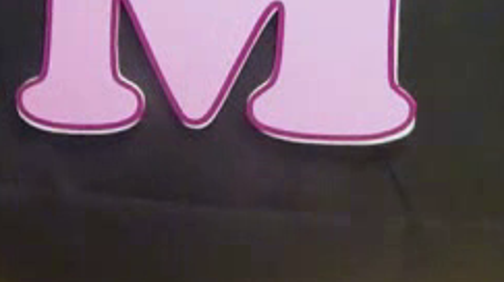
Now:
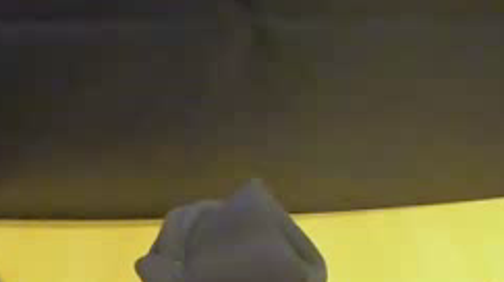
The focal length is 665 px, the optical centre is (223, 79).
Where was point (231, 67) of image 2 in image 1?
[392, 246]
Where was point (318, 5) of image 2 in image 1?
[448, 209]
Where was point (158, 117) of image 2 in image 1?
[339, 279]
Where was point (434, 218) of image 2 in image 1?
out of view
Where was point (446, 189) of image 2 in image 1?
out of view
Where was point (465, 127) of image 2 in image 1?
out of view
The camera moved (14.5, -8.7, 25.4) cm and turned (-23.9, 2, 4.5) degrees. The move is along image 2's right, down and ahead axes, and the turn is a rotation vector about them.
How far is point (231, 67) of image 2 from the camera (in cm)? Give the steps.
Match in image 1: (392, 246)
Lens distortion: too large to triangulate
Estimated depth ≈ 39.9 cm
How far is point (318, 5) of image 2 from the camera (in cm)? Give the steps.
Match in image 1: (448, 209)
Lens distortion: too large to triangulate
Estimated depth ≈ 36.4 cm
